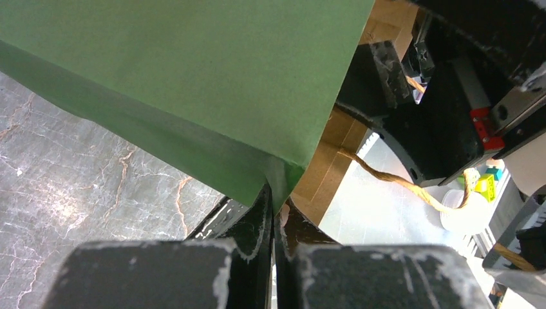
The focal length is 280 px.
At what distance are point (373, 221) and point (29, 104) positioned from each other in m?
0.48

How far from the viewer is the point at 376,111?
0.17 metres

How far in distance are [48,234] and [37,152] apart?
0.08m

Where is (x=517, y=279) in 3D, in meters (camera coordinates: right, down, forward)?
(0.088, 0.045, 0.101)

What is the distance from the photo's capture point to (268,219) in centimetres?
9.8

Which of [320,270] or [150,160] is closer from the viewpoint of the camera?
[320,270]

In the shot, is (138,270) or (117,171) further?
(117,171)

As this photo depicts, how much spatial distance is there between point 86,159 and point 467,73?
311mm

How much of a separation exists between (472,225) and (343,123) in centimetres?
55.6

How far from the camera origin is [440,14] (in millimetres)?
87

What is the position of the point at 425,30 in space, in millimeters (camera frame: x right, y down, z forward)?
(87, -74, 163)

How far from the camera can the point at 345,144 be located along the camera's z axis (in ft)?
0.64

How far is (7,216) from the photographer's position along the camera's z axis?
0.24m

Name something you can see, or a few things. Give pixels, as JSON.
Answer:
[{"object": "green bag", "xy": [194, 77]}]

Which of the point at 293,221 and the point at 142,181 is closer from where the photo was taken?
the point at 293,221

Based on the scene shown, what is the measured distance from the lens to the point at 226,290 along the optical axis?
0.03 metres

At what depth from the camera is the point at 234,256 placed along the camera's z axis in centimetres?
3.5

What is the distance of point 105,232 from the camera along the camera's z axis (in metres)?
0.28
